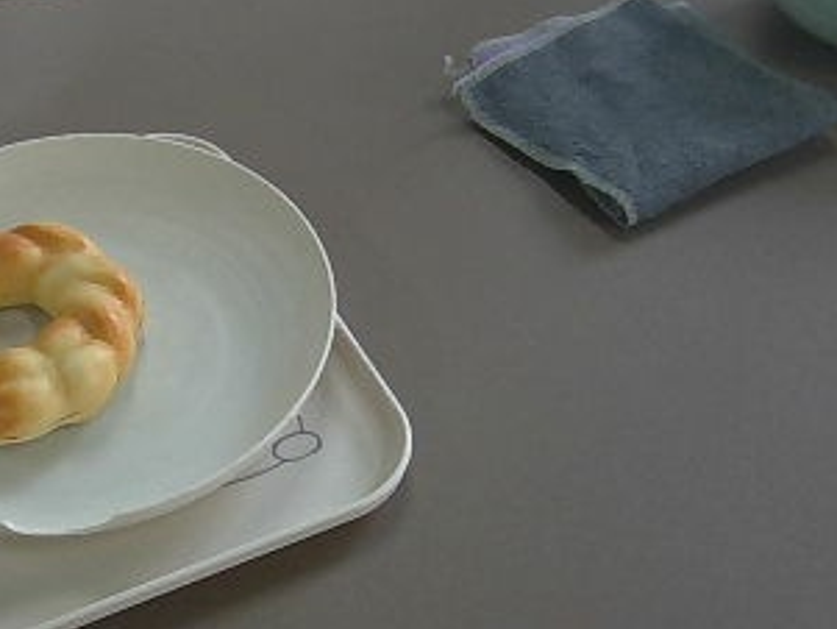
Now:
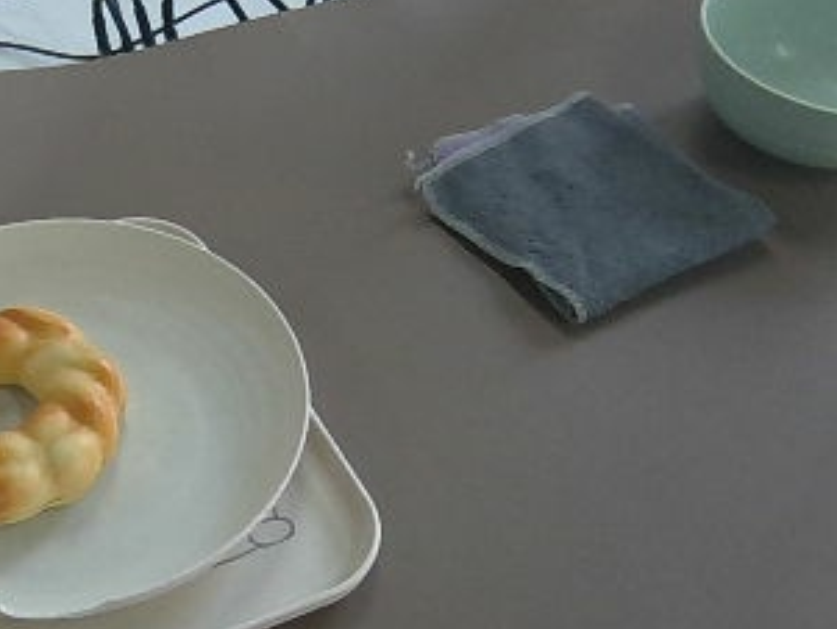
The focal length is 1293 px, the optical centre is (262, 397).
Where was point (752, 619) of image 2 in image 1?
[820, 527]
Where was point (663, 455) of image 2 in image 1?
[721, 359]
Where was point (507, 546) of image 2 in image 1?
[550, 457]
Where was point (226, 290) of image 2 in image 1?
[249, 201]
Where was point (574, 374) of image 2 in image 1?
[624, 279]
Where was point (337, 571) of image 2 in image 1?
[366, 484]
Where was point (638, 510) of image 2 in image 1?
[693, 417]
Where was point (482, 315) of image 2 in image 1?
[524, 222]
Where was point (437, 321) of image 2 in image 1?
[477, 229]
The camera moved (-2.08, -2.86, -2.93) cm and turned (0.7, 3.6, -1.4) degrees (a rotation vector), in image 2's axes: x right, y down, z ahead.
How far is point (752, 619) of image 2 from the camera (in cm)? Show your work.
Match in image 1: (820, 527)
Lens distortion: small
Without the rotation = (820, 527) rotated by (-0.7, -3.6, 1.4) degrees = (723, 552)
Parallax in y = 552 - 619 = -67 px
Pixels from centre = 552 - 397 = 155 px
Depth = (focal length * move down - pixels from centre * move ahead) / parallax = (1293 * (-2.86) - 155 * (-2.93)) / (-67) = (-3697.98 - (-454.15)) / (-67) = -3243.83 / (-67) = 48.4 cm
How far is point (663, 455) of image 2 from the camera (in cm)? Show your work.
Match in image 1: (721, 359)
Lens distortion: small
Without the rotation = (721, 359) rotated by (-0.7, -3.6, 1.4) degrees = (632, 385)
Parallax in y = 385 - 455 = -70 px
Pixels from centre = 385 - 397 = -12 px
Depth = (focal length * move down - pixels from centre * move ahead) / parallax = (1293 * (-2.86) - (-12) * (-2.93)) / (-70) = (-3697.98 - 35.16) / (-70) = -3733.14 / (-70) = 53.3 cm
